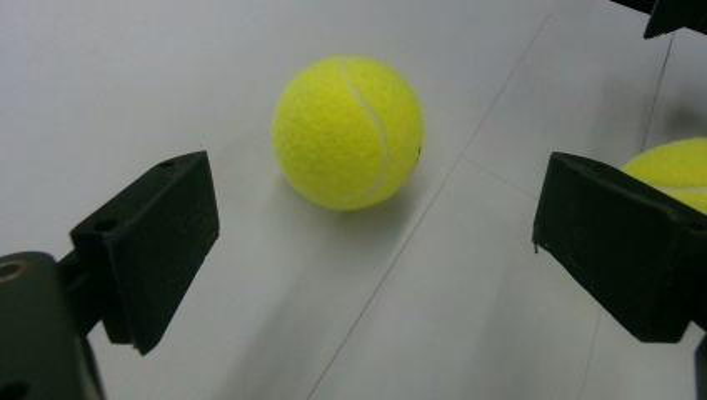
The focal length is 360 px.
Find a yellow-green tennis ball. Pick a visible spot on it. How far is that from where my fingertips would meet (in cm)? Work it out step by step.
Where the fingertips would meet: pixel (369, 184), depth ≈ 10.8 cm
Yellow-green tennis ball: pixel (347, 119), depth ≈ 13.0 cm
Forward = object depth − fingertip depth = 13.0 − 10.8 = 2.2 cm
Right of the fingertips ≈ -0.7 cm
Down from the fingertips ≈ -2.4 cm
Total distance = √(forward² + right² + down²) = √(2.2² + (-0.7)² + (-2.4)²) = 3.3 cm
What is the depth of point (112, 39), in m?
0.226
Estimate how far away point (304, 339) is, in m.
0.147
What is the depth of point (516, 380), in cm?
14.8
